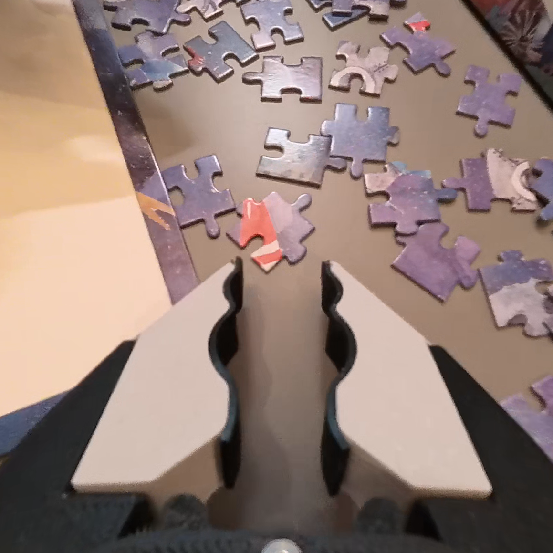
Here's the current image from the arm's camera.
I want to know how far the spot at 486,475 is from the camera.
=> 6.2 centimetres
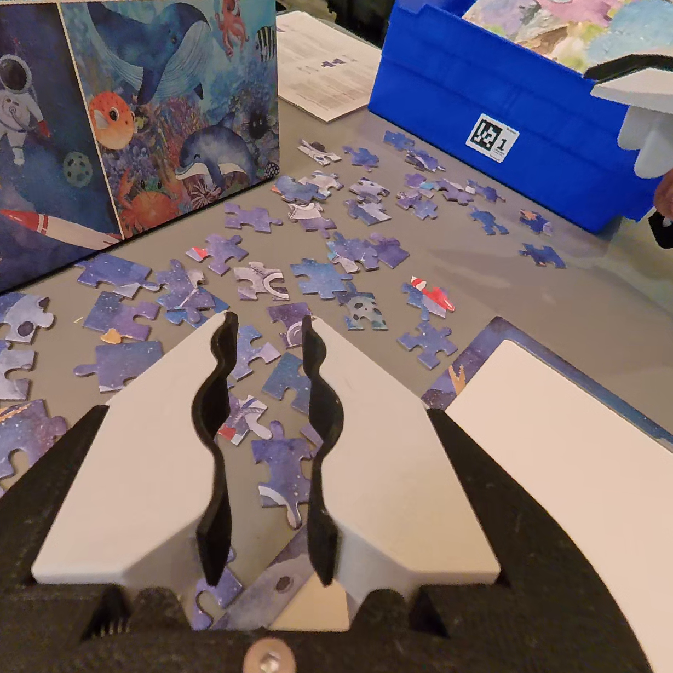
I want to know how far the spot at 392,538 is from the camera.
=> 6.9 centimetres
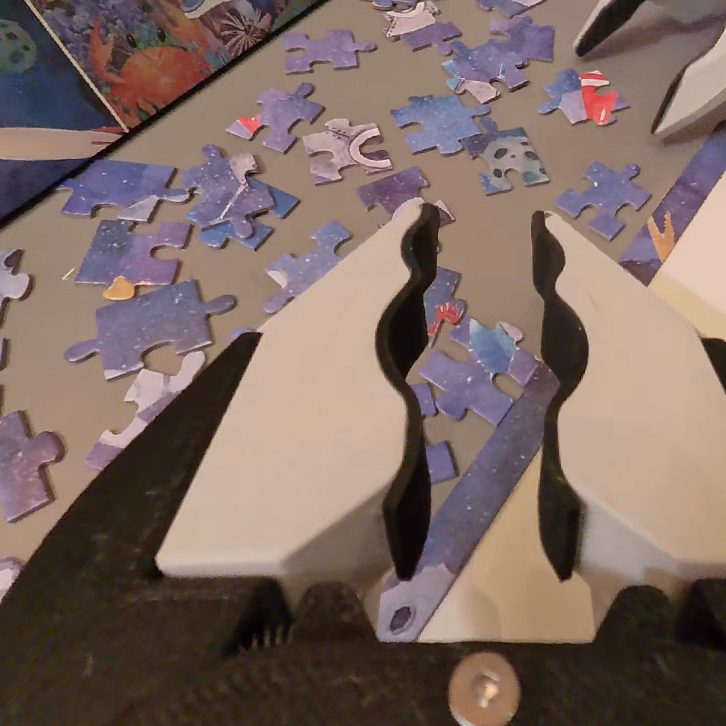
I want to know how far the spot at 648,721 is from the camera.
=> 4.9 centimetres
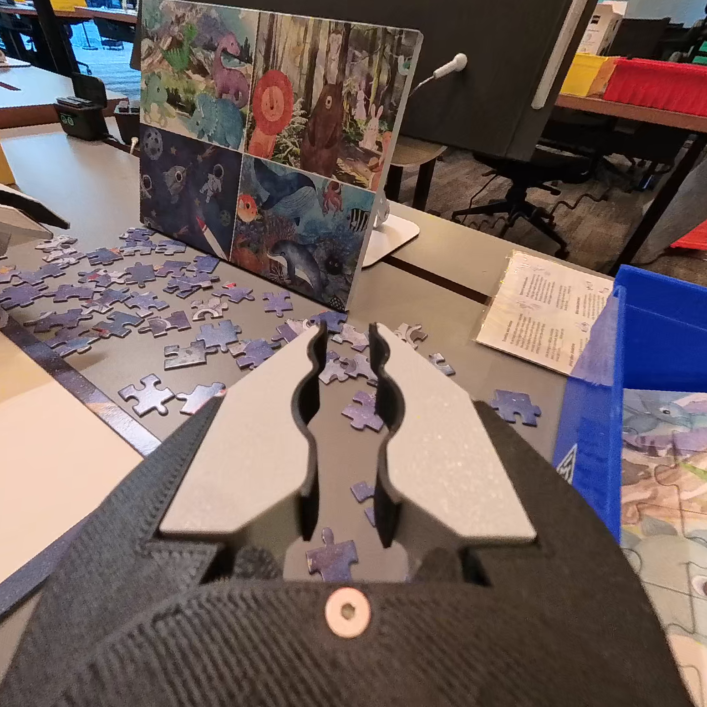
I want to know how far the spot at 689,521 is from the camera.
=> 19.3 centimetres
